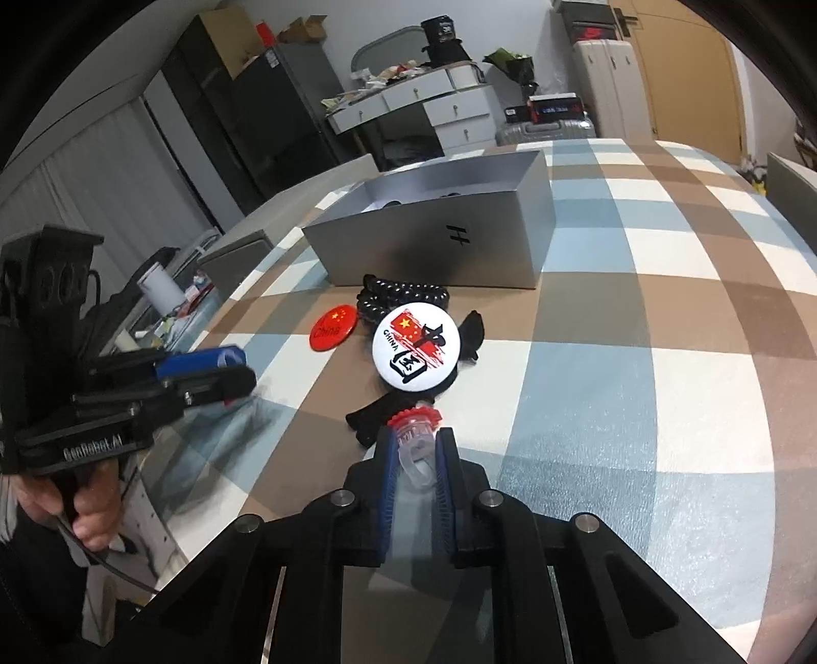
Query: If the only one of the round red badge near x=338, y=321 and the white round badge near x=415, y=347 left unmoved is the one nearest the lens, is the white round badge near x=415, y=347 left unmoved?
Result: Yes
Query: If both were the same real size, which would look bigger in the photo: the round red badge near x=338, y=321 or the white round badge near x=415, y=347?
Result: The white round badge
